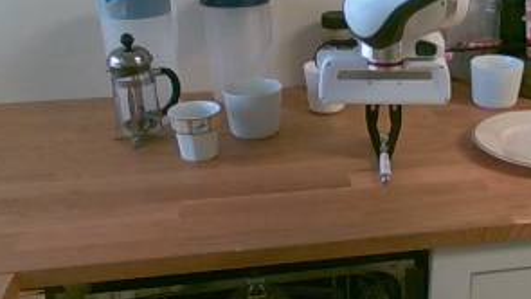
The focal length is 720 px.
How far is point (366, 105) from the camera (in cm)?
110.6
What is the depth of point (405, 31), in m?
0.903
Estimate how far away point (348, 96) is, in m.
1.092
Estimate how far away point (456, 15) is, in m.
0.953
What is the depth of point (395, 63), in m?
1.058
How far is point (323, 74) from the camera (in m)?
1.078
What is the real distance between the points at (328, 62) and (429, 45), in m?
0.151
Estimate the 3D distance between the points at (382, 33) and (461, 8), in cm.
13.1
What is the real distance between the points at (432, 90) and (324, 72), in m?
0.164
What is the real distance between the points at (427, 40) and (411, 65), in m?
0.044
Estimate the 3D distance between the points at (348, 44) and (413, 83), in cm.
11.3
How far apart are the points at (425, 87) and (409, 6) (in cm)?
24.5
